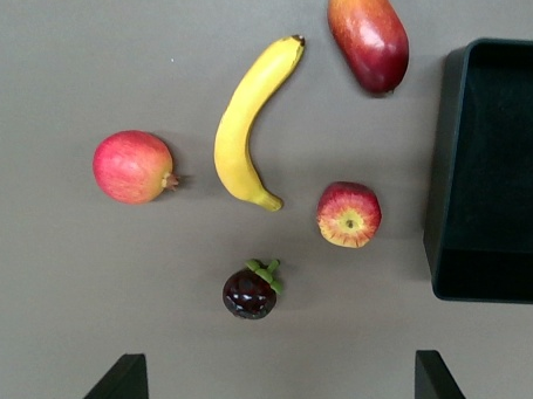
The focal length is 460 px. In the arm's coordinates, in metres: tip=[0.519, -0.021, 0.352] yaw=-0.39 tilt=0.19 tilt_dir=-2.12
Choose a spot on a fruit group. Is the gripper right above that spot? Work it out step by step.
Fruit group: at (368, 28)
Going straight down, the gripper lands at: (312, 157)
Error right in the picture ≈ 0.056 m
Error up in the picture ≈ 0.134 m
Picture right, in the arm's axes = (cos(yaw), sin(yaw)) = (cos(-0.39), sin(-0.39)) = (0.925, -0.380)
Picture up, in the arm's axes = (-sin(yaw), cos(yaw)) = (0.380, 0.925)
Move = error right * picture right + error up * picture up = 0.056 * (0.925, -0.380) + 0.134 * (0.380, 0.925) = (0.103, 0.103) m
Target = tip + move = (0.519, -0.021) + (0.103, 0.103) = (0.622, 0.082) m
Distance to move = sqrt(0.103^2 + 0.103^2) = 0.146 m
Lined up (within 0.02 m)? 0.146 >= 0.02, so no
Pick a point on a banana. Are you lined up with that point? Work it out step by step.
Banana: at (277, 62)
Going straight down, the gripper lands at: (312, 157)
Error right in the picture ≈ -0.033 m
Error up in the picture ≈ 0.106 m
Picture right, in the arm's axes = (cos(yaw), sin(yaw)) = (cos(-0.39), sin(-0.39)) = (0.925, -0.380)
Picture up, in the arm's axes = (-sin(yaw), cos(yaw)) = (0.380, 0.925)
Move = error right * picture right + error up * picture up = -0.033 * (0.925, -0.380) + 0.106 * (0.380, 0.925) = (0.010, 0.111) m
Target = tip + move = (0.519, -0.021) + (0.010, 0.111) = (0.529, 0.090) m
Distance to move = sqrt(0.010^2 + 0.111^2) = 0.111 m
Lined up (within 0.02 m)? 0.111 >= 0.02, so no
